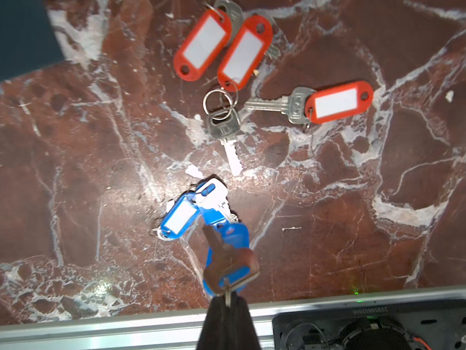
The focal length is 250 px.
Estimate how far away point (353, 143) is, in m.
0.194
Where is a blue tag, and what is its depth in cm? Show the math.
Location: (182, 216)
Edge pixels: (164, 239), (191, 202)
Size in the image = sqrt((191 - 164)^2 + (239 - 202)^2) = 46 px
Real size: about 4.3 cm
Depth = focal length * real size / size in the image = 250 * 4.3 / 46 = 23.4 cm
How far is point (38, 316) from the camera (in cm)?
27.7
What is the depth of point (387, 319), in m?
0.240
